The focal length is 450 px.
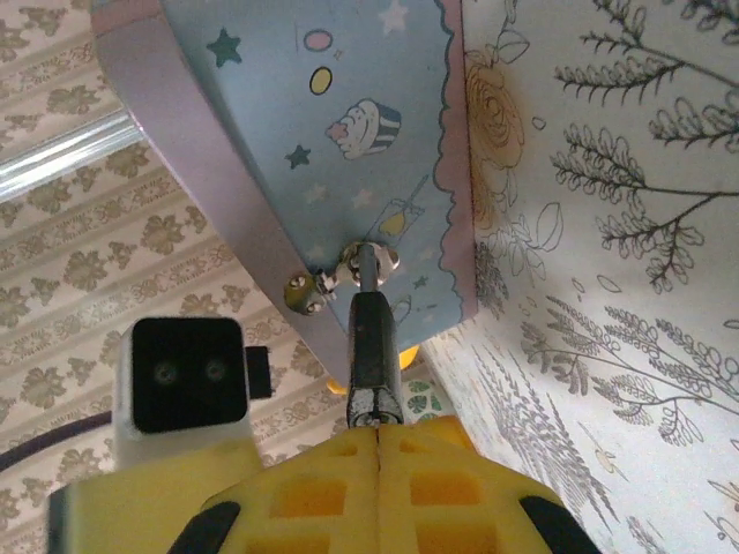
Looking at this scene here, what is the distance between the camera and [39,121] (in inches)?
25.36

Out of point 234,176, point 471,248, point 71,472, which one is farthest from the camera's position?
point 71,472

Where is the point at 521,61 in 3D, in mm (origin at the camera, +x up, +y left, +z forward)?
(42, -29, 88)

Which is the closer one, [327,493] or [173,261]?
[327,493]

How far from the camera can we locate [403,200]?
138mm

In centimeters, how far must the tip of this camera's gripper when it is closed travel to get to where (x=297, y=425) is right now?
67.2

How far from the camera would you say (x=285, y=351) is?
727 millimetres

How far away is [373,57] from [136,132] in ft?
2.425

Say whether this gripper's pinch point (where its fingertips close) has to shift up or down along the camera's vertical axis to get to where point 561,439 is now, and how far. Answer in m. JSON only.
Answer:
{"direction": "down", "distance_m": 0.030}

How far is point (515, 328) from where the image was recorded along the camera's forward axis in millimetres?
171

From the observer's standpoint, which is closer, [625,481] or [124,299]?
[625,481]

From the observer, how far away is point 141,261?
72.5cm

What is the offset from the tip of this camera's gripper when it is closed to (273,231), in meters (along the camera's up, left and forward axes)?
(0.048, 0.029, 0.033)

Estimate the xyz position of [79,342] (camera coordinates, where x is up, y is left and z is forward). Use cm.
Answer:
(-10.5, 47.1, 71.6)

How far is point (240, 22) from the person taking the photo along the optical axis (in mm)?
88

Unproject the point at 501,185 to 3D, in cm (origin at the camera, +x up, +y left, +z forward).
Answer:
(2.5, -3.6, 12.5)

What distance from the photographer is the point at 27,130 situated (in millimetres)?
651

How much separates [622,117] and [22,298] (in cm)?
88.3

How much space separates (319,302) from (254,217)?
42mm

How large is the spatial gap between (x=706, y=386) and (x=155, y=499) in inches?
3.99

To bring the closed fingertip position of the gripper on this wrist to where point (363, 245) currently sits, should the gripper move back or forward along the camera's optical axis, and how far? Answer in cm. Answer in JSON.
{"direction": "forward", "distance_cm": 4.8}

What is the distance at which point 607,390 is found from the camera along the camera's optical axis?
0.119m

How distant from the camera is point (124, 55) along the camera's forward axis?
0.084 metres

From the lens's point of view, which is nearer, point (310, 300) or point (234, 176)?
point (234, 176)

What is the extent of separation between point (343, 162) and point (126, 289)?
0.719m

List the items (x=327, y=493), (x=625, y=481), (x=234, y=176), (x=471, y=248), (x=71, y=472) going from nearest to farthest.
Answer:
(x=327, y=493) < (x=234, y=176) < (x=625, y=481) < (x=471, y=248) < (x=71, y=472)
